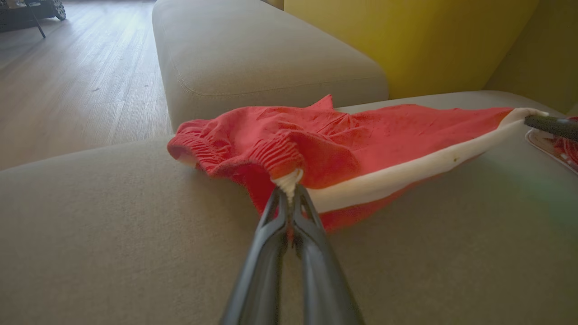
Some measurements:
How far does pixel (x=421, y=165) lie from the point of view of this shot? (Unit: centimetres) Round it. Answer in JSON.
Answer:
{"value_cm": 14}
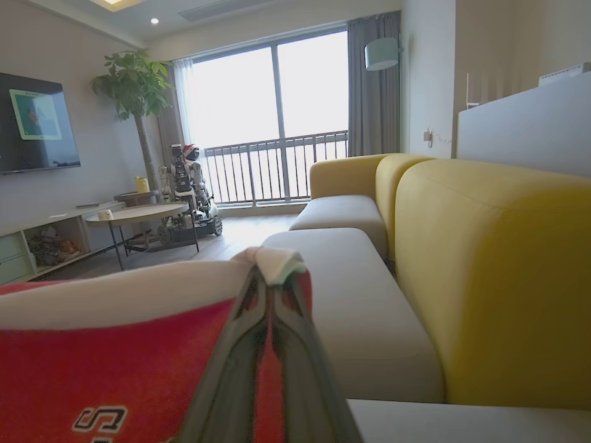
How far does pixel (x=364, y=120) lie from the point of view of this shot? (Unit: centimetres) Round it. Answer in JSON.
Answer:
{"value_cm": 313}
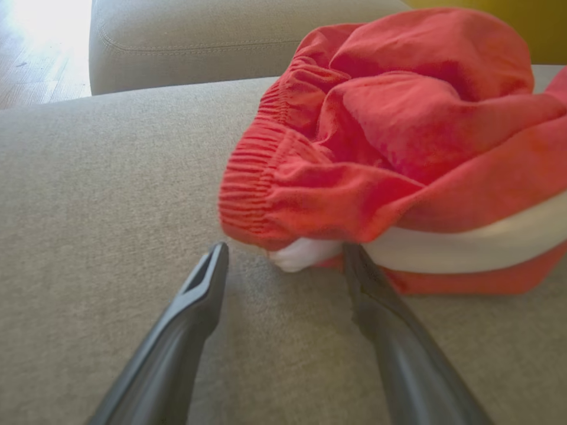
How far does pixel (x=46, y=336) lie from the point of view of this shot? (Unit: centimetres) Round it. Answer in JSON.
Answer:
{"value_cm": 9}
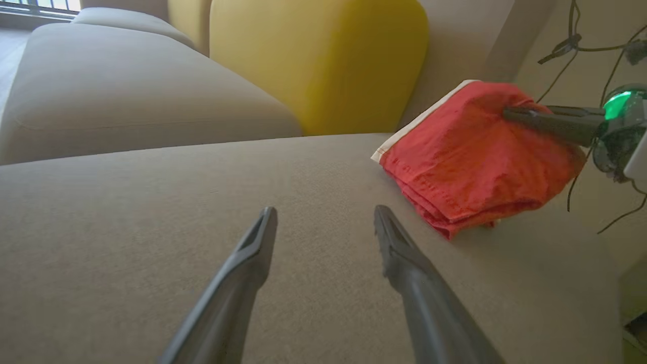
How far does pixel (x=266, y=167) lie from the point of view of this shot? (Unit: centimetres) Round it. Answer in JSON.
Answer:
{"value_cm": 30}
